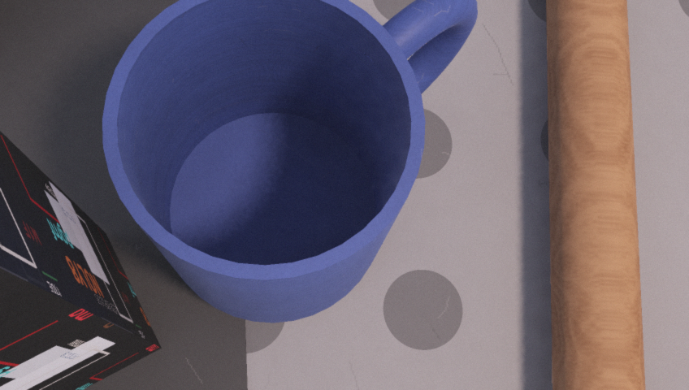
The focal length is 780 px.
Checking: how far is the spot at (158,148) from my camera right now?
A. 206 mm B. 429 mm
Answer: A
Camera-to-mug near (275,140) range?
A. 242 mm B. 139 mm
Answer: A
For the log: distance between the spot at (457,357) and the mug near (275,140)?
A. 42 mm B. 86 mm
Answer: B
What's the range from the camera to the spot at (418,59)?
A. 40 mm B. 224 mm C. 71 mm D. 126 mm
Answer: B
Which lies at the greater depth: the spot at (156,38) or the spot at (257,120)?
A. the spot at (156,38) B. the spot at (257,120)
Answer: B
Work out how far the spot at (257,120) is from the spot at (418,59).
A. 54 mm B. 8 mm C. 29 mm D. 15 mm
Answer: A
